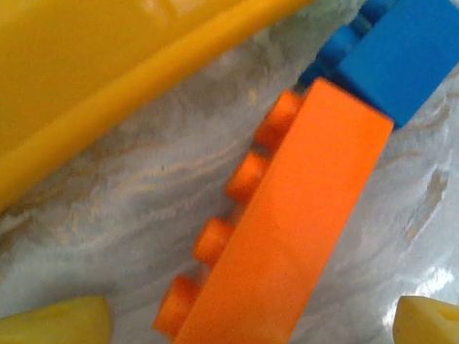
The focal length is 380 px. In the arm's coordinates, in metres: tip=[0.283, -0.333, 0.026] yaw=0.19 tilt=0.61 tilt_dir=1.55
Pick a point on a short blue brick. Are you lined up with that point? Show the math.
Short blue brick: pixel (407, 54)
Where the gripper would land, going straight down: (251, 318)
Offset right in the image ~ 0.031 m
Offset up in the image ~ 0.058 m
Image right, in the arm's axes = (cos(yaw), sin(yaw)) = (cos(0.19), sin(0.19)) = (0.982, 0.189)
Image up, in the arm's axes = (-sin(yaw), cos(yaw)) = (-0.189, 0.982)
Move = offset right * image right + offset up * image up = 0.031 * (0.982, 0.189) + 0.058 * (-0.189, 0.982) = (0.019, 0.063) m
New position = tip + move = (0.283, -0.333) + (0.019, 0.063) = (0.302, -0.270) m
Length of the move = sqrt(0.019**2 + 0.063**2) = 0.066 m
Lined up (within 0.02 m)? 0.066 >= 0.02, so no
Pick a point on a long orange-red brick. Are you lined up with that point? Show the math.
Long orange-red brick: pixel (285, 243)
Where the gripper would land, going straight down: (251, 318)
Offset right in the image ~ 0.004 m
Offset up in the image ~ 0.019 m
Image right, in the arm's axes = (cos(yaw), sin(yaw)) = (cos(0.19), sin(0.19)) = (0.982, 0.189)
Image up, in the arm's axes = (-sin(yaw), cos(yaw)) = (-0.189, 0.982)
Move = offset right * image right + offset up * image up = 0.004 * (0.982, 0.189) + 0.019 * (-0.189, 0.982) = (0.000, 0.019) m
New position = tip + move = (0.283, -0.333) + (0.000, 0.019) = (0.283, -0.314) m
Length of the move = sqrt(0.000**2 + 0.019**2) = 0.019 m
Lined up (within 0.02 m)? 0.019 < 0.02, so yes
